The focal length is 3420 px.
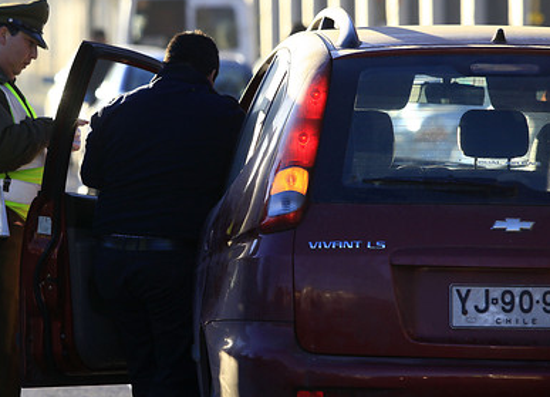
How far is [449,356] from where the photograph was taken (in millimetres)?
9297

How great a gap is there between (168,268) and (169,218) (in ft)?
0.59

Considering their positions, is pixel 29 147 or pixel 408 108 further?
pixel 29 147

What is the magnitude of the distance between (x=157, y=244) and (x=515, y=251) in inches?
103

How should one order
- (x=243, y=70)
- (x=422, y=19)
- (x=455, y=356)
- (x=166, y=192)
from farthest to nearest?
(x=422, y=19) → (x=243, y=70) → (x=166, y=192) → (x=455, y=356)

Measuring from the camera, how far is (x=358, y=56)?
1004 cm

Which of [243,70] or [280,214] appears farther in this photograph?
[243,70]

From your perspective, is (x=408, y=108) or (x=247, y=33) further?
(x=247, y=33)

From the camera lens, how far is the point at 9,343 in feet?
41.1

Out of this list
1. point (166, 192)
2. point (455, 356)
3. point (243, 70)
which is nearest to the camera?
point (455, 356)

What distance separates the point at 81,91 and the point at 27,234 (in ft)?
1.83

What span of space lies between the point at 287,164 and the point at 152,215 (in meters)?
2.12

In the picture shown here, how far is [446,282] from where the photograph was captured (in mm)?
9400

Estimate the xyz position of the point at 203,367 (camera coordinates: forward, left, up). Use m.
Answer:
(11.00, 0.23, -0.54)

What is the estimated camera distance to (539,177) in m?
9.68

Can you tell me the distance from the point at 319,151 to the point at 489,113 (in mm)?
599

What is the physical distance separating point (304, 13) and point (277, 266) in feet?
226

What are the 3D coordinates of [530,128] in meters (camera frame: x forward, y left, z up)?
(9.89, -0.74, 0.20)

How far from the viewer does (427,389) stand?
9.23 meters

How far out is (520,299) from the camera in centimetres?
939

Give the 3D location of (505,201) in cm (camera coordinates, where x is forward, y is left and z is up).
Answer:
(958, -64, -1)

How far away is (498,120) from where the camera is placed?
9955 millimetres

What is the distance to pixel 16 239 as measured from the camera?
12451 mm
